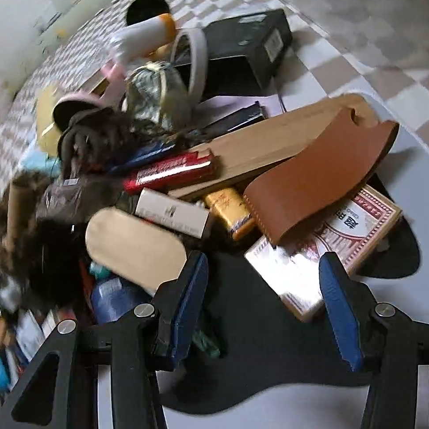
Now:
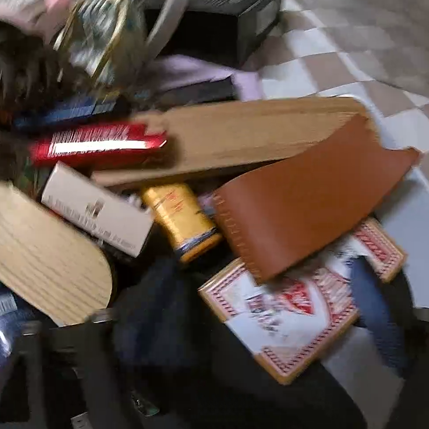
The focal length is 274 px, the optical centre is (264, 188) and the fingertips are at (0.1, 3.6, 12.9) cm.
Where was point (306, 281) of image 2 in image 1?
[316, 239]
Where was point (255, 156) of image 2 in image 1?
[274, 158]
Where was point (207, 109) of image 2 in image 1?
[238, 132]
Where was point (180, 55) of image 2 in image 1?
[217, 95]
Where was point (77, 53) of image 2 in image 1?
[141, 112]
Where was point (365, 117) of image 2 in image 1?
[352, 108]
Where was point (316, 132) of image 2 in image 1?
[317, 130]
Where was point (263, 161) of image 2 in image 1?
[279, 161]
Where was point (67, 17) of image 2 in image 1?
[125, 87]
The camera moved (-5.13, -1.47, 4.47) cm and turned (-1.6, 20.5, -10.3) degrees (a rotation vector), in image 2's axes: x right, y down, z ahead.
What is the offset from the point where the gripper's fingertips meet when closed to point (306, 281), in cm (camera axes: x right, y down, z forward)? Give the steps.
In image 1: (316, 239)
Lens distortion: small
Corrected for the turn = (316, 239) rotated by (1.6, -20.5, 10.3) degrees = (208, 231)
Parallax in x = 208 - 306 = -98 px
Pixels from centre = 208 - 264 = -56 px
Depth = (focal length * move right - pixels from centre * move ahead) / parallax = (274 * (-5.13) - (-56) * 4.47) / (-98) = (-1405.62 - (-250.32)) / (-98) = -1155.3 / (-98) = 11.8 cm
Right of the camera: about 1.9 cm
Down from the camera: about 4.2 cm
From the fingertips = (right, down, depth) - fingertips = (1.9, 4.2, 11.8) - (0.1, 3.6, 12.9) = (1.8, 0.6, -1.1) cm
Would the fingertips close on that exact spot? yes
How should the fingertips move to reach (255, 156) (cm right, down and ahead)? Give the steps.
In image 1: (274, 158)
Lens distortion: small
Corrected for the turn = (274, 158) rotated by (1.6, -20.5, 10.3) degrees = (180, 142)
Parallax in x = 180 - 255 = -75 px
Pixels from centre = 180 - 264 = -84 px
Depth = (focal length * move right - pixels from centre * move ahead) / parallax = (274 * (-5.13) - (-84) * 4.47) / (-75) = (-1405.62 - (-375.48)) / (-75) = -1030.14 / (-75) = 13.7 cm
Right of the camera = (x - centre x) * depth / focal length = (255 - 264) * 13.7 / 274 = -0.5 cm
Down from the camera = (y - centre y) * depth / focal length = (156 - 188) * 13.7 / 274 = -1.6 cm
From the fingertips = (right, down, depth) - fingertips = (-0.5, -1.6, 13.7) - (0.1, 3.6, 12.9) = (-0.6, -5.2, 0.8) cm
Would the fingertips close on that exact spot? no
